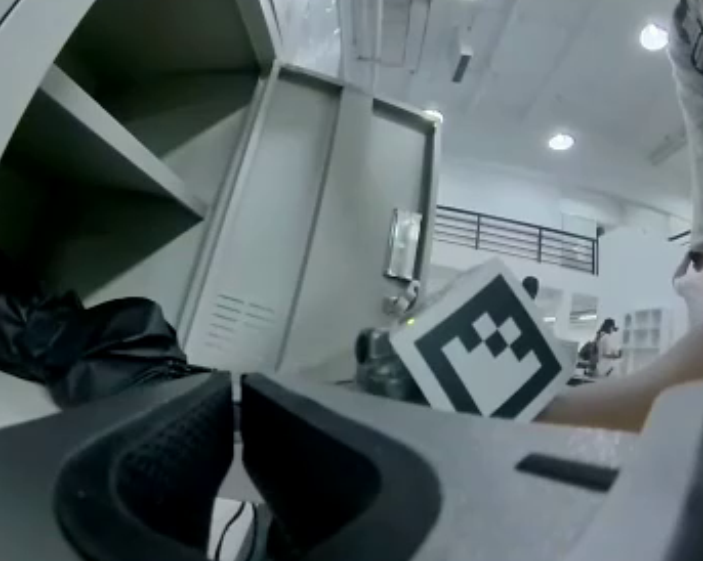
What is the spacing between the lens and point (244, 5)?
0.249 m

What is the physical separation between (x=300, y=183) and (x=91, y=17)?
41.6cm

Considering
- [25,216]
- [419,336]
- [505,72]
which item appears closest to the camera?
[419,336]

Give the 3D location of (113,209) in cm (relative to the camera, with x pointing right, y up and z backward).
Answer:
(-35.1, 10.0, -36.2)

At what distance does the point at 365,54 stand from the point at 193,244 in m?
5.700

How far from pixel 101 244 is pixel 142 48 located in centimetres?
32.9

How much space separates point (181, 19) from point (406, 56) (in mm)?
5592

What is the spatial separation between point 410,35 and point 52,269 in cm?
557.4

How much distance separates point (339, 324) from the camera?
1.214 ft

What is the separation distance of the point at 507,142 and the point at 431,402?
7.239 metres

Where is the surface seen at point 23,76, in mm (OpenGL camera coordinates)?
(-128, 83, -61)

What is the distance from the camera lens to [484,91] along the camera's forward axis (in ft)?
16.329

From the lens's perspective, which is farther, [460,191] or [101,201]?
[460,191]

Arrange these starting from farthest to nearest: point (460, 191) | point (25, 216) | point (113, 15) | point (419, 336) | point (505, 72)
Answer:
point (460, 191), point (505, 72), point (25, 216), point (113, 15), point (419, 336)

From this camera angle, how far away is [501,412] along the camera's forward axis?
12.9cm

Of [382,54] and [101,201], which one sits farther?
[382,54]

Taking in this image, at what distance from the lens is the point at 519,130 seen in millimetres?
5683

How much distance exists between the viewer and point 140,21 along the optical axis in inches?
10.37

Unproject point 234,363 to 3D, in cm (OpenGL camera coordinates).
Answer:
(-12.4, -9.6, -32.7)

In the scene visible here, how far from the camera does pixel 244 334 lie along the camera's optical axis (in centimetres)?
33.2

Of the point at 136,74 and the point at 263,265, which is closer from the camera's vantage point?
the point at 263,265

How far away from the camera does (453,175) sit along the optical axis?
6.774 m

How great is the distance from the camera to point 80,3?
0.232ft
